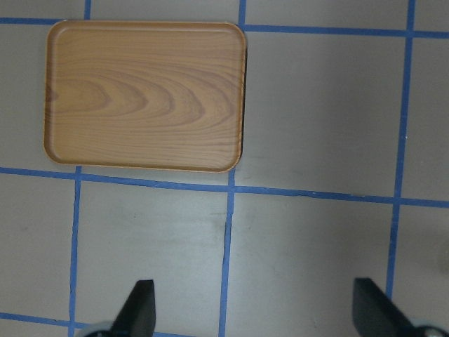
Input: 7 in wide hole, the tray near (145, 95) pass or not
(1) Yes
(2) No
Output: (2) No
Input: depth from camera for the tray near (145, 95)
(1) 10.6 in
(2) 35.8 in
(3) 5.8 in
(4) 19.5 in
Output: (4) 19.5 in
